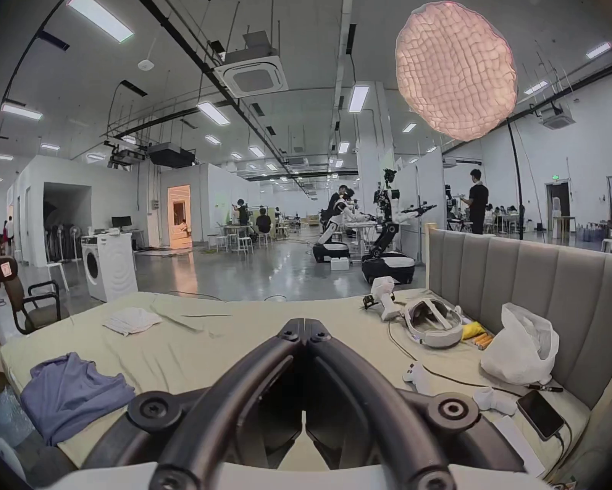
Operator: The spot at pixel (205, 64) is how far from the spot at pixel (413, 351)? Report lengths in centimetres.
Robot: 438.4
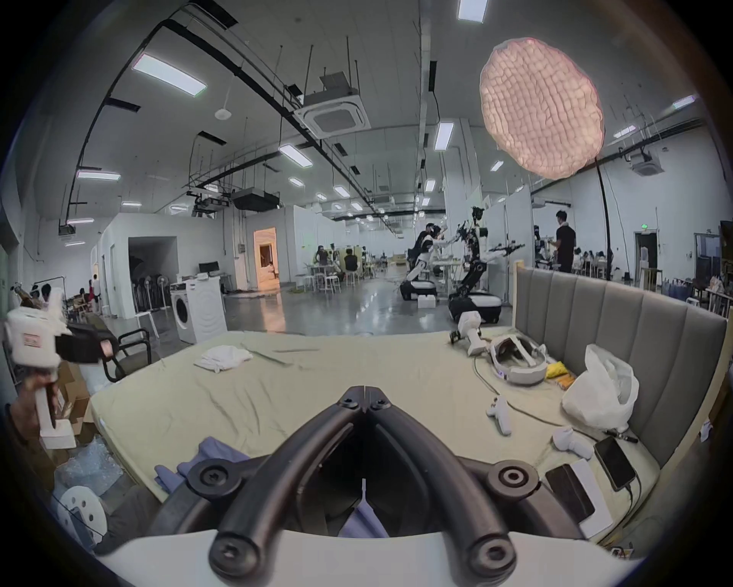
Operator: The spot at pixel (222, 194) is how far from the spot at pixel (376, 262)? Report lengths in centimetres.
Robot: 605.1
